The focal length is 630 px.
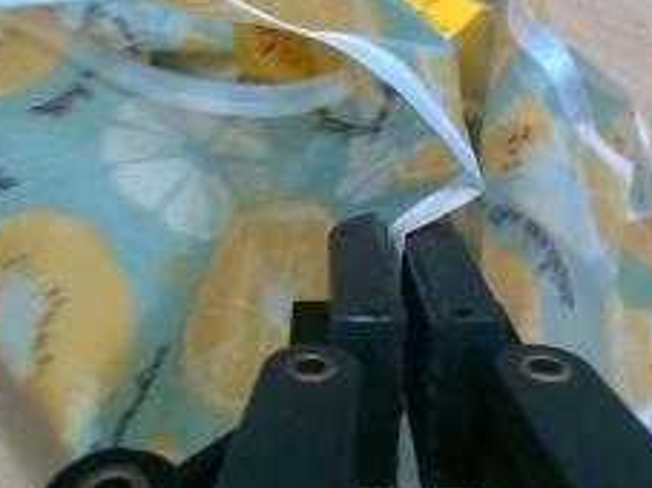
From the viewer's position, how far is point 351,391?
0.066 meters

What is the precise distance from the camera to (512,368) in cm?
6.9

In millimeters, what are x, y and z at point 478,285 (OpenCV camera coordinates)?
(21, 6, 84)

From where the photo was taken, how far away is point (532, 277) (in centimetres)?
13.2

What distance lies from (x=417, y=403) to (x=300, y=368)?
20mm

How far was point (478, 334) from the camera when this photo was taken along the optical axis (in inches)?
3.01

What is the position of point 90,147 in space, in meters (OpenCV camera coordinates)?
(-0.061, -0.025, 0.163)

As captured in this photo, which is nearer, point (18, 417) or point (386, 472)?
point (386, 472)

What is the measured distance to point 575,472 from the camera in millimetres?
54

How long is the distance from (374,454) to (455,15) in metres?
0.120

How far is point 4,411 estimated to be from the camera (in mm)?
216

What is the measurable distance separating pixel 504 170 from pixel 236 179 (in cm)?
6.8

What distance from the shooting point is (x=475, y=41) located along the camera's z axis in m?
0.165

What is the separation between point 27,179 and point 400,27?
9.9cm

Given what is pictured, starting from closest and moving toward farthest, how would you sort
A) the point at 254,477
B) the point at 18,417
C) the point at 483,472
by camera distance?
1. the point at 254,477
2. the point at 483,472
3. the point at 18,417

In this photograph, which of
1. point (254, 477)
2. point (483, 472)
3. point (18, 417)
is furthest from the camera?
point (18, 417)

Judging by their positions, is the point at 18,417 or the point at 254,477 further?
the point at 18,417

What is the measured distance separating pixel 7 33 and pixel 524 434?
167 millimetres

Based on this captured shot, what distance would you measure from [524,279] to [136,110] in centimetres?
10.8

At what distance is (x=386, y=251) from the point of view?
0.320 ft

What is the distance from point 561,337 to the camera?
13.2 cm

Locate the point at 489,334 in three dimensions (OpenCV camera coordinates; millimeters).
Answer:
(20, 11, 77)
